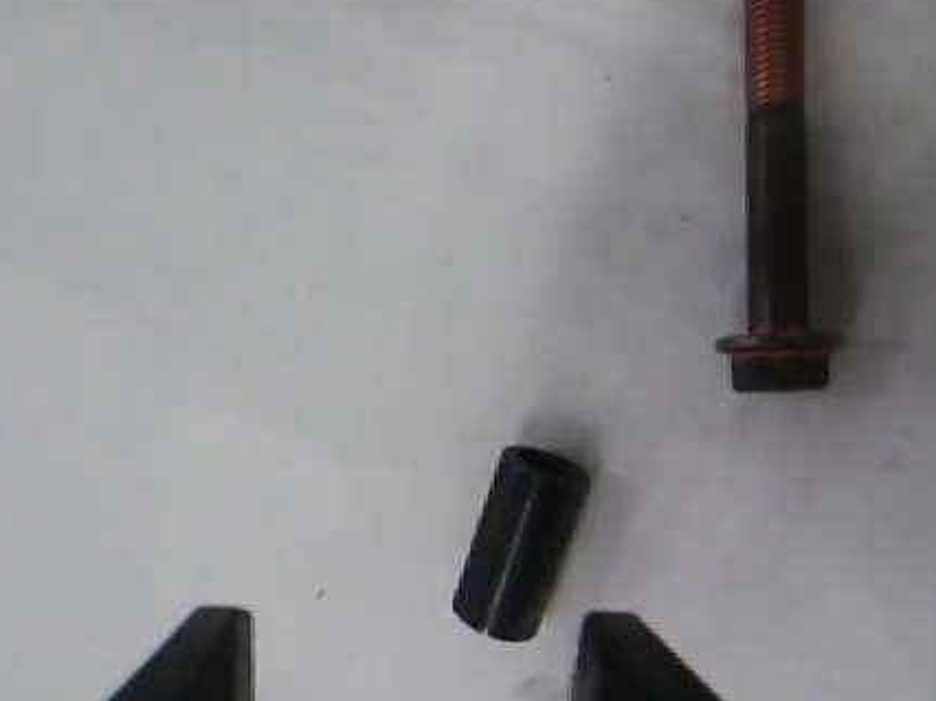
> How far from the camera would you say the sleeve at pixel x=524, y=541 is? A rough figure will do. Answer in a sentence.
The camera is 20 centimetres from the sleeve at pixel x=524, y=541.
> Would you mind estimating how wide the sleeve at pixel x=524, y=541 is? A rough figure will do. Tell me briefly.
2 centimetres wide.
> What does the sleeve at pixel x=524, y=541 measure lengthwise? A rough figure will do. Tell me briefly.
4 centimetres.
